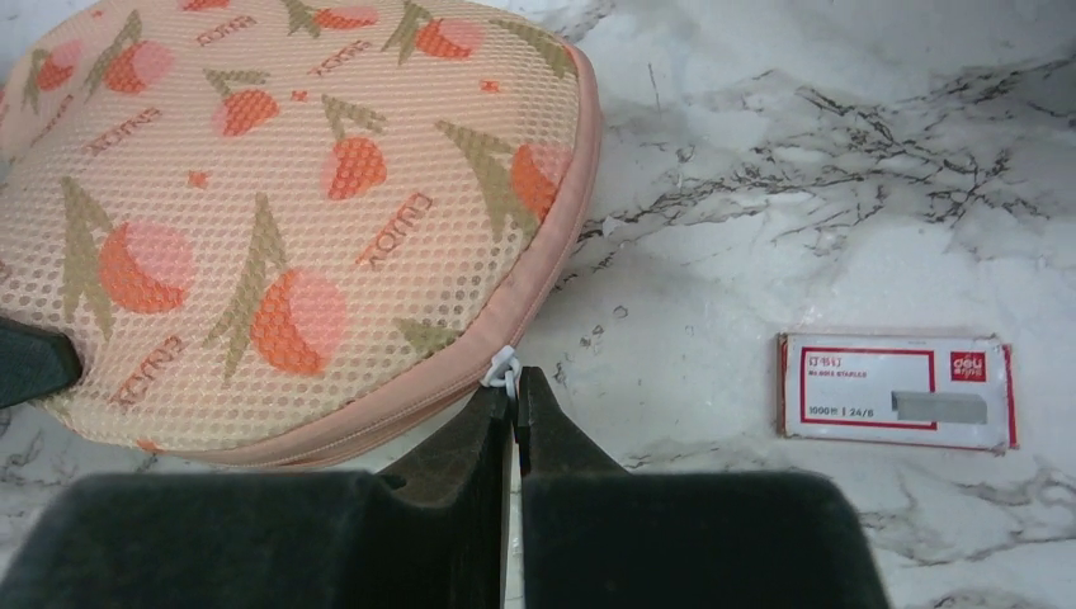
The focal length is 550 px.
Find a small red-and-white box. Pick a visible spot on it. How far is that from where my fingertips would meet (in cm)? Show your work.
Where the fingertips would meet: at (516, 376), depth ~ 14.9 cm
Small red-and-white box: at (902, 390), depth ~ 18.6 cm
Ahead = object depth - fingertip depth = 18.6 - 14.9 = 3.7 cm
Right of the fingertips ~ 13.0 cm
Down from the fingertips ~ 1.0 cm
Total distance = sqrt(ahead**2 + right**2 + down**2) = sqrt(3.7**2 + 13.0**2 + 1.0**2) = 13.6 cm
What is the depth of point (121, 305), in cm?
13.2
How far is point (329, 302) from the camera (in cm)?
12.8
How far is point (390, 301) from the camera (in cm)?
12.7
